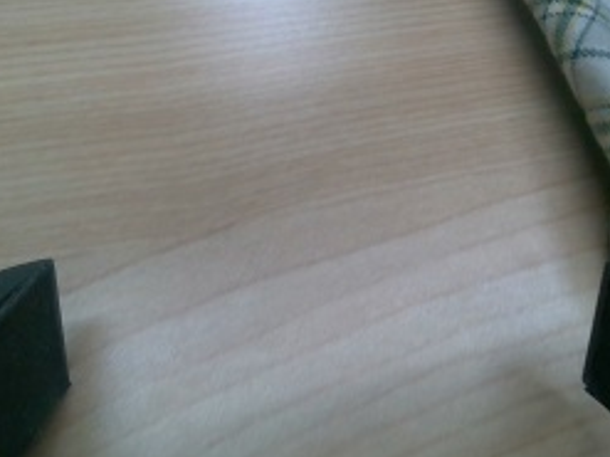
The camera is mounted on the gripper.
Q: Work out how far the point at (381, 102) is from the camera's viewpoint. Answer in a sentence.
A: Measured from the camera, the point at (381, 102) is 133 mm away.
Q: Measure how far the point at (127, 188) and the point at (176, 396) are from each other. Answer in a sentence.
A: Measured point to point, the point at (127, 188) and the point at (176, 396) are 46 mm apart.
Q: Need to know the nearer one: the point at (539, 23) or the point at (176, 396). Answer in a sentence.
A: The point at (539, 23) and the point at (176, 396) differ in depth, and the closer of them is the point at (176, 396).
